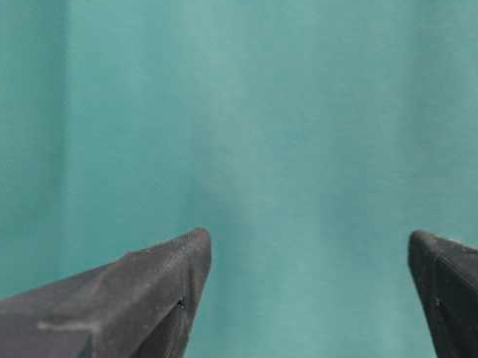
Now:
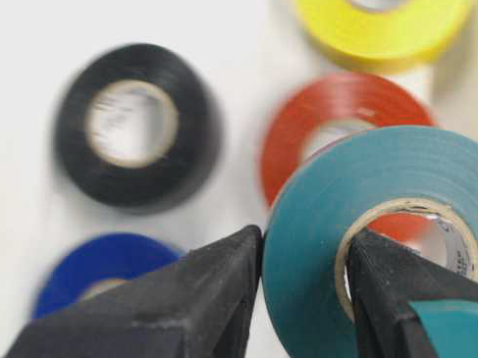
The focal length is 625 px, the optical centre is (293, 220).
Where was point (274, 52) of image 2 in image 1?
out of view
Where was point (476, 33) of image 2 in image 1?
out of view
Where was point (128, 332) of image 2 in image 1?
on the gripper
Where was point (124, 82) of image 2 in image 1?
out of view
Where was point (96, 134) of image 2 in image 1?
out of view
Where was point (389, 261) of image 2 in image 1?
on the gripper
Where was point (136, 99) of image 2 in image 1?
out of view
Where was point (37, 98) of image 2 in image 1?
out of view
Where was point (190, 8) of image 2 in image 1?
out of view
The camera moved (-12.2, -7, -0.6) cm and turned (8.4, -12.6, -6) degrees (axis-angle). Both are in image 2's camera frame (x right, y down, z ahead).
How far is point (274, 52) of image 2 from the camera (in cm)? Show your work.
In image 1: out of view, so can't triangulate
Depth ≈ 27.1 cm
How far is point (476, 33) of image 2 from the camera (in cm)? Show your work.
In image 1: out of view, so can't triangulate
Depth ≈ 25.6 cm
